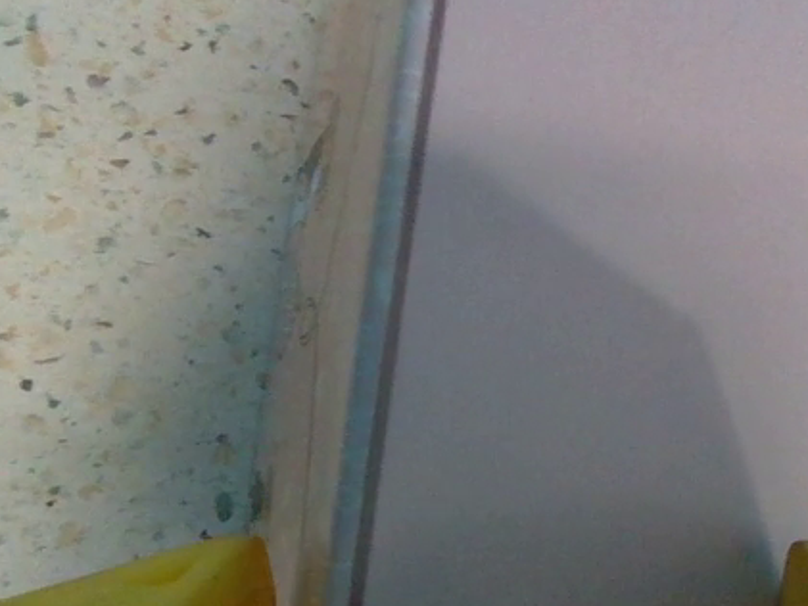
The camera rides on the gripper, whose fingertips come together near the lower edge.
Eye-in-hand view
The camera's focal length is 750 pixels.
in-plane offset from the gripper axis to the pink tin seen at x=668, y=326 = 1.7 cm right, 2.9 cm up
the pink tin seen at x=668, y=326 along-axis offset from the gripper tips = 1.4 cm
